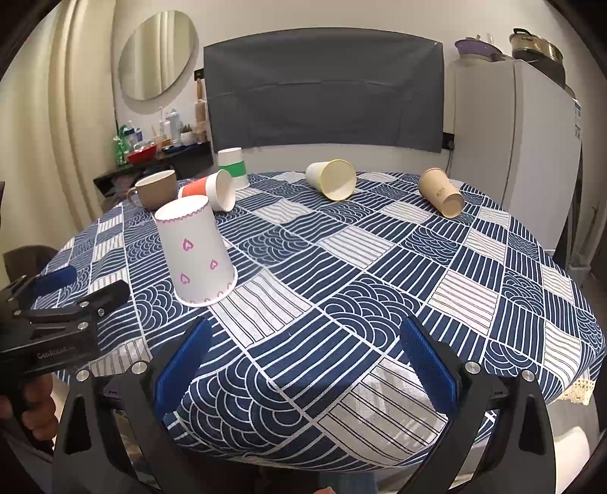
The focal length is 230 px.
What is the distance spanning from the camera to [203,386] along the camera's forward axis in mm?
138

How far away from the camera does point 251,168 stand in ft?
3.659

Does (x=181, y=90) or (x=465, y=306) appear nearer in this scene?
(x=465, y=306)

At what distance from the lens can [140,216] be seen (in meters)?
0.408

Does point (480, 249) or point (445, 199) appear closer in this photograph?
point (480, 249)

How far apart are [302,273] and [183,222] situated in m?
0.131

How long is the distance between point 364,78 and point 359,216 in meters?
0.872

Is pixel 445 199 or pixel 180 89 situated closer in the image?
pixel 445 199

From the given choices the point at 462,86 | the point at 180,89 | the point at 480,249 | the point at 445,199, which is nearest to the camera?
the point at 480,249

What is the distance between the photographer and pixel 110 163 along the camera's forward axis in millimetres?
947

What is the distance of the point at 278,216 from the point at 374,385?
283 millimetres

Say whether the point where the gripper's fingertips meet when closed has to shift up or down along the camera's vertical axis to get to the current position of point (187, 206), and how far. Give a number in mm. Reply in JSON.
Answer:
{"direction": "up", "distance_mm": 78}

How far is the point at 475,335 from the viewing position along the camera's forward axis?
158mm

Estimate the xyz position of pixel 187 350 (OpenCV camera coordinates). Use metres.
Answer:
(-0.048, 0.041, 0.083)

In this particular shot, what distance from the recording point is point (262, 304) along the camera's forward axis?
0.208 meters

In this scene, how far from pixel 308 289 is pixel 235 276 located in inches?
3.16

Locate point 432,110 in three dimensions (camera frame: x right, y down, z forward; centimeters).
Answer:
(62.1, -68.0, 83.5)

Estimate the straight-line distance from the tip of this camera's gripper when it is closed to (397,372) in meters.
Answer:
0.085

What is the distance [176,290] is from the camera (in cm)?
21.2

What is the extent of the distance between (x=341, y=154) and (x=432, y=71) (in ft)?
2.175

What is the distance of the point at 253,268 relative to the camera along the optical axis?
0.257m

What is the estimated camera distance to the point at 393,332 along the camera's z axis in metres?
0.176

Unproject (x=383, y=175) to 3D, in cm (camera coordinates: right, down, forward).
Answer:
(21.0, -19.9, 55.4)

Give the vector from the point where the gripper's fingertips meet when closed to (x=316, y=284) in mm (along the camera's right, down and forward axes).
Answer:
(13, -6, 101)

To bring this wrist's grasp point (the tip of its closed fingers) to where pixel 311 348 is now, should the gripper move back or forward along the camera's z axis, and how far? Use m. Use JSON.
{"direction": "forward", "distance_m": 0.040}

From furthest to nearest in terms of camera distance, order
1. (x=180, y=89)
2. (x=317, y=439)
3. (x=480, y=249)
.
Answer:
(x=180, y=89) > (x=480, y=249) > (x=317, y=439)

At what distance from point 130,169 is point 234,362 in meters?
1.170
